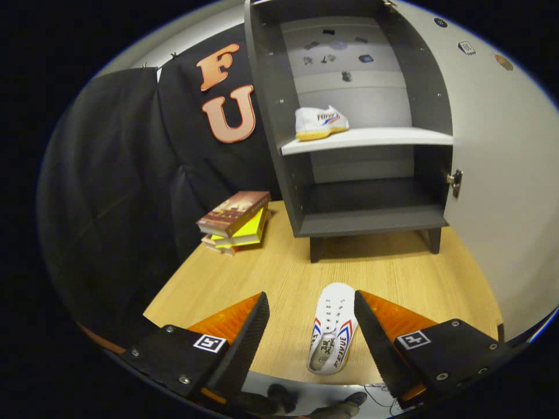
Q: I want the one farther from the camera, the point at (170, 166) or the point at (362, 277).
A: point at (170, 166)
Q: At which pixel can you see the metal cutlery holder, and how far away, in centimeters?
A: Not in the image.
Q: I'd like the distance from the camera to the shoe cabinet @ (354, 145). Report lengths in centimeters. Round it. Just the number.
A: 28
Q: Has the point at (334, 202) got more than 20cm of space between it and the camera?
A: Yes.
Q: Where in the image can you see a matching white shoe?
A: (319, 121)
